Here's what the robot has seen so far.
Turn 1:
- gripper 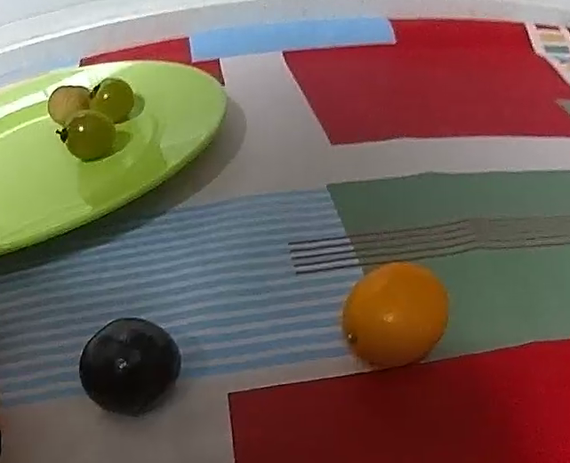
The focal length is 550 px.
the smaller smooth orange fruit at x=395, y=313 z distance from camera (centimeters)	15.6
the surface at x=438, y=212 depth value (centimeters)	23.6
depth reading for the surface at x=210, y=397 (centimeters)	16.2
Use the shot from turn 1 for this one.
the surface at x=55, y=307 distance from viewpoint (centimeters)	19.9
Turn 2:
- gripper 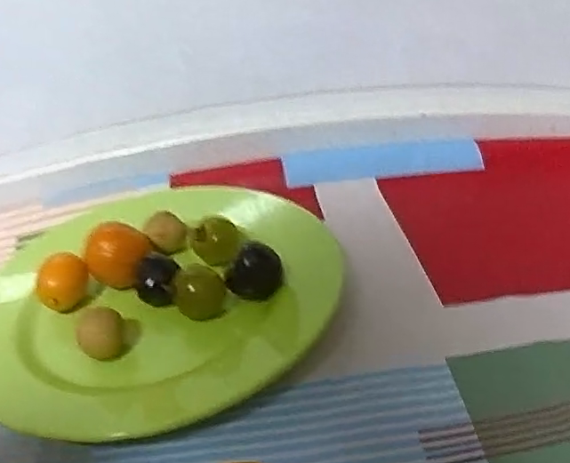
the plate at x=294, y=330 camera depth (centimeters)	24.9
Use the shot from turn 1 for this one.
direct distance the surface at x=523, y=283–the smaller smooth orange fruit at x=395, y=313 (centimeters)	7.5
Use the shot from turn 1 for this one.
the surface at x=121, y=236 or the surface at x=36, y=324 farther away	surface at x=121, y=236
